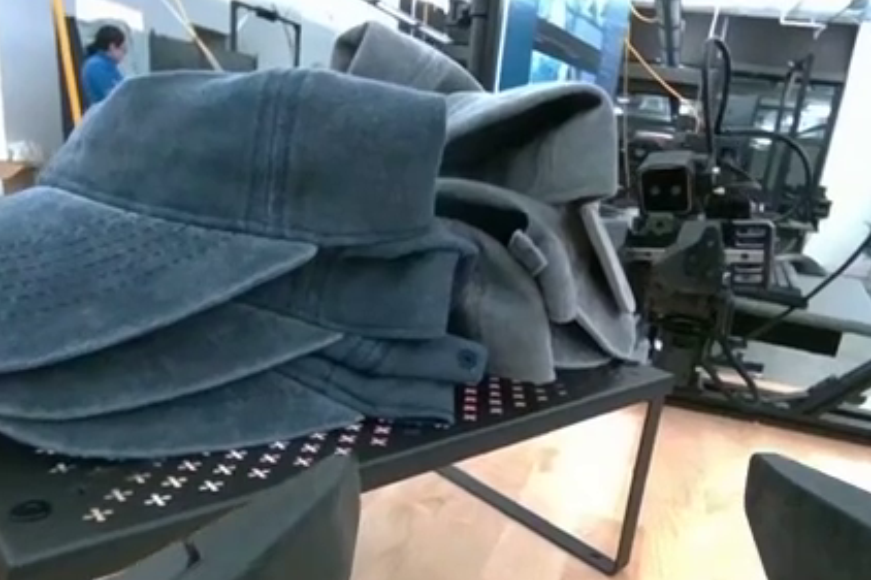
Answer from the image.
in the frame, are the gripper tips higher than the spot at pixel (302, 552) Yes
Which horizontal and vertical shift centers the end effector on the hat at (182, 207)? Left by 10.8 centimetres / up by 2.8 centimetres
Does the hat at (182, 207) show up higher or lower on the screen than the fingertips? Higher
